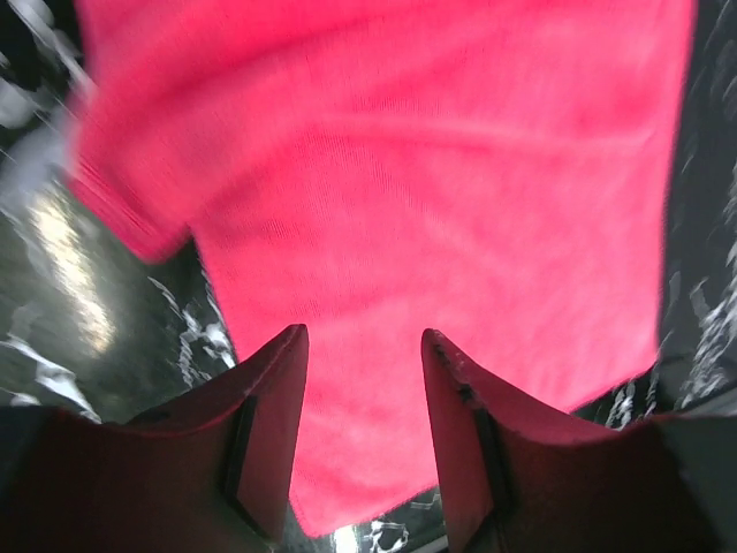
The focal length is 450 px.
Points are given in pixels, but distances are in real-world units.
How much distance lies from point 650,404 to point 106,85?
434 millimetres

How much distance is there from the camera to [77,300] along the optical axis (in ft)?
0.60

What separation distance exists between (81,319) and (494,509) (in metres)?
0.18

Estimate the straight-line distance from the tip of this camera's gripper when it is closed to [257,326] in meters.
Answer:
0.08

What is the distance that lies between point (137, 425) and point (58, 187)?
143 millimetres

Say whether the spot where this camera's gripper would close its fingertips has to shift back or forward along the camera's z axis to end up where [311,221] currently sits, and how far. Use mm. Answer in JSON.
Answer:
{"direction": "forward", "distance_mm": 56}

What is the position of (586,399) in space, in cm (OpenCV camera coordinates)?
(16.2, 8.9, 33.3)

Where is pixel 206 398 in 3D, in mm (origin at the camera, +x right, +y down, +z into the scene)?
(-31, 22, 84)

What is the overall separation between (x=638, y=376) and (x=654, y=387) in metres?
0.03

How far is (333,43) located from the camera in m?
0.18

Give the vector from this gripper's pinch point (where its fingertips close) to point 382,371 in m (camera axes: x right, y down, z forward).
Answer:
(0.009, 0.031, 0.100)

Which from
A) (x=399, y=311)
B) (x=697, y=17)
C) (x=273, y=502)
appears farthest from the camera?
(x=697, y=17)

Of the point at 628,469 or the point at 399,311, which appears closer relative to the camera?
the point at 628,469

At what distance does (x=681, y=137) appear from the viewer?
0.949 feet

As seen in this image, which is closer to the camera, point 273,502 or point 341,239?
point 273,502

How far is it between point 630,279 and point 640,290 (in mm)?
18

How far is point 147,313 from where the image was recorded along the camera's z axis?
0.638ft

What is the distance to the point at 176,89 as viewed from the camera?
16.2 centimetres

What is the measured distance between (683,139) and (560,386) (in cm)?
18.3

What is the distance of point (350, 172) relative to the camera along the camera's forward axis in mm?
204

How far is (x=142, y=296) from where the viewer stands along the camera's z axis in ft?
0.63

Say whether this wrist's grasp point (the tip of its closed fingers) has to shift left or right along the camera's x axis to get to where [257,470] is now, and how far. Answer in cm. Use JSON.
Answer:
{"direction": "left", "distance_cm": 2.0}

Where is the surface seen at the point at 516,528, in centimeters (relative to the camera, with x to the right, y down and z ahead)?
(2.1, 3.5, 6.3)

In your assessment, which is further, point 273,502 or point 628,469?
point 273,502

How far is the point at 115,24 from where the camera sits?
6.05 inches

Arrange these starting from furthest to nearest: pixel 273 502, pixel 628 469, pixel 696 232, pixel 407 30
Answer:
pixel 696 232 > pixel 407 30 > pixel 273 502 > pixel 628 469

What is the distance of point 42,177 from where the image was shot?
16.4 centimetres
